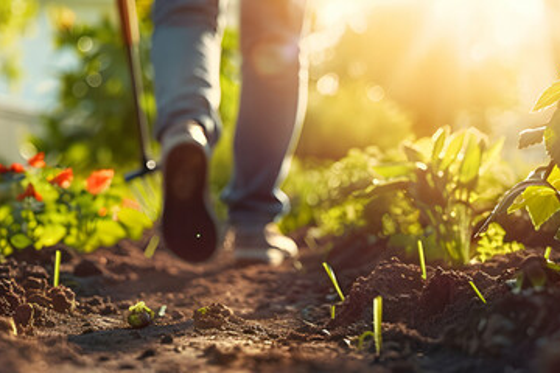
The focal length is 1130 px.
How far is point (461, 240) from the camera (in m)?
1.880
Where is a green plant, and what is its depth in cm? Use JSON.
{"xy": [58, 210], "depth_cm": 230.3}
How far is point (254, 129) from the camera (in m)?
2.450
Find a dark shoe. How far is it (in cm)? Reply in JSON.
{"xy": [187, 195], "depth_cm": 203.7}
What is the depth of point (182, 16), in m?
2.209
